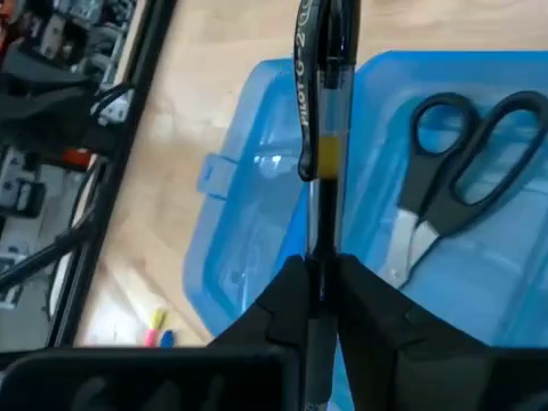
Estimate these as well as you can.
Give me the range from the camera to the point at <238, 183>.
32.8 cm

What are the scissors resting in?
The scissors are resting in a blue translucent plastic container.

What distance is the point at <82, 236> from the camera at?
54.7 cm

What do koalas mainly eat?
Eucalyptus leaves

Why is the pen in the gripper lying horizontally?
It isn't; it's held upright.

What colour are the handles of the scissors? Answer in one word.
Black

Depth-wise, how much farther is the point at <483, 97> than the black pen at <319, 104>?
10.2 cm

